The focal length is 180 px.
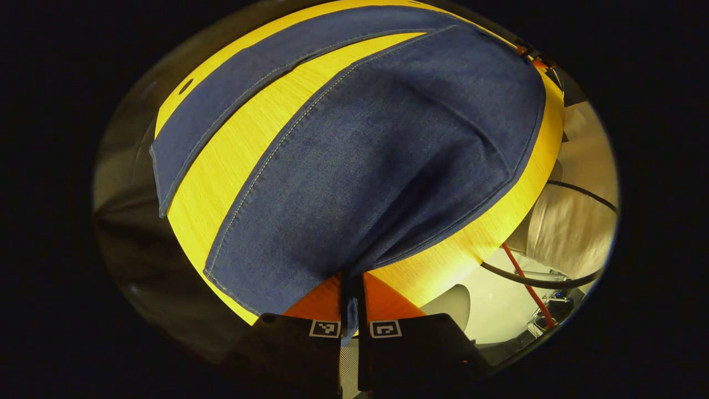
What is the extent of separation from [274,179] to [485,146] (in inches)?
7.14

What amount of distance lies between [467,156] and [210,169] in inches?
10.07

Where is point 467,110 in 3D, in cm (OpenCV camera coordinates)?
(10.0, -9.3, 11.3)

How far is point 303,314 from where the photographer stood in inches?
2.87

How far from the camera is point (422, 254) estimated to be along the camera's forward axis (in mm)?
122

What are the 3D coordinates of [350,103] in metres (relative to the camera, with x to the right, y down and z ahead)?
(-0.003, -0.093, 0.125)

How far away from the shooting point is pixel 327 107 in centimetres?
12.7

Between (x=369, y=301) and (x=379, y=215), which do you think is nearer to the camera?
(x=369, y=301)

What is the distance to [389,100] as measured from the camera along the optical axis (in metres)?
0.121

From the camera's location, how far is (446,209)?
11.8 centimetres

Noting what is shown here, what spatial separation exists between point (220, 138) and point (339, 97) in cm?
14.4

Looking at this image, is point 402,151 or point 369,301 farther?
point 402,151

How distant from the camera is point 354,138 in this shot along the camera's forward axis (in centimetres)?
12.5

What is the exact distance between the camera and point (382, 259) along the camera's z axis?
12.4cm

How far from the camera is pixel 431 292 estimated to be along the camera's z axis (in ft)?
0.405

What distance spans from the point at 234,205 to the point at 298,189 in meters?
0.075

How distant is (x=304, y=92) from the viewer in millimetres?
135

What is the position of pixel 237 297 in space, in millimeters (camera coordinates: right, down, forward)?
(-132, 122, 141)

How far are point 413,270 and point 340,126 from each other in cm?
14.0

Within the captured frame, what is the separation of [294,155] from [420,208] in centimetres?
10.6
